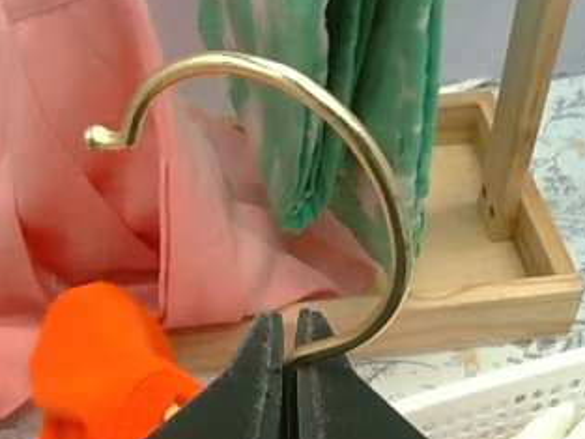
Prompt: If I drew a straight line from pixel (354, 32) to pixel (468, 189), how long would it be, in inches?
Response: Around 12.3 in.

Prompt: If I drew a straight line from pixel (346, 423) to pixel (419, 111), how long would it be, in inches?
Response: Around 11.9 in.

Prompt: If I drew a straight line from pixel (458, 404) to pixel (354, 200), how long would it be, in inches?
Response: Around 5.8 in.

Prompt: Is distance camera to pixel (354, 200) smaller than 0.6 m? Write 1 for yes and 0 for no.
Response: 1

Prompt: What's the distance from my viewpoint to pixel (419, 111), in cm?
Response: Around 37.4 cm.

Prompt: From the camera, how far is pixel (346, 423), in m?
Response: Around 0.088 m.

